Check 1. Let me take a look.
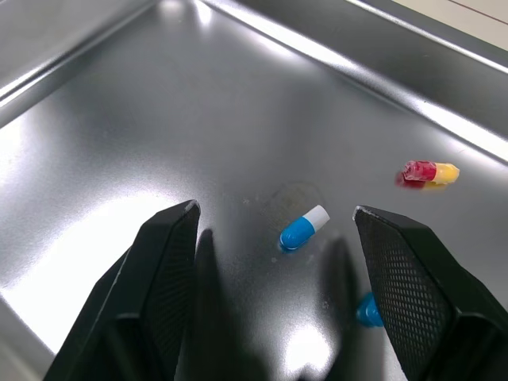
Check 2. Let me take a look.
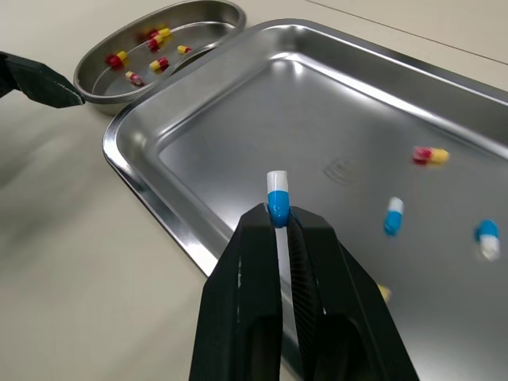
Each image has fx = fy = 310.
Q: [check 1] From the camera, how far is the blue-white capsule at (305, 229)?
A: I'd estimate 10.7 cm.
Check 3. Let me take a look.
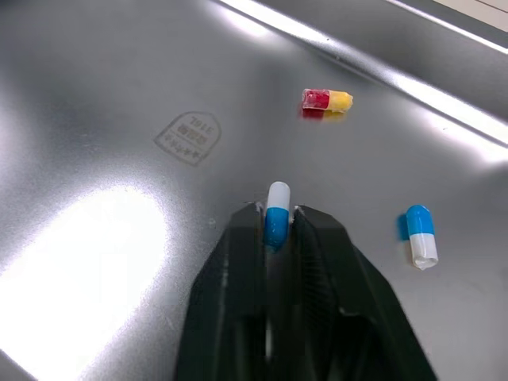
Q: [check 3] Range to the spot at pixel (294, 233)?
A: It's 9.9 cm away.
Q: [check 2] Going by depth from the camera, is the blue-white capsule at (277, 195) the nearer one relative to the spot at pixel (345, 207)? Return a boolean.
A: true
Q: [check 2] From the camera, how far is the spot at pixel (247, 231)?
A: 7.7 cm or so.
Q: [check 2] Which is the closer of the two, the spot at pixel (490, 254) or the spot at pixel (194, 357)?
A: The spot at pixel (194, 357) is the nearer one.
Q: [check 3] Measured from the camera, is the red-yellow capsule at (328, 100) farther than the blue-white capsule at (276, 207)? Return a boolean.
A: true
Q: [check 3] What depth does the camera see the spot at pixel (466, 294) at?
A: About 9.8 cm from the camera.
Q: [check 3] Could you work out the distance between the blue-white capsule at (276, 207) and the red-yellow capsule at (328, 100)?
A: They're about 5.1 cm apart.
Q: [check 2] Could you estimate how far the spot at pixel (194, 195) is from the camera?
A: 21.3 cm, roughly.
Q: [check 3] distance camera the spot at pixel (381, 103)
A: The depth is 13.1 cm.
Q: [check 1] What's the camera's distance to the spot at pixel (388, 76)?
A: It's roughly 13.7 cm from the lens.
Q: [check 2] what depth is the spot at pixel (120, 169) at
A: Looks like 20.5 cm.
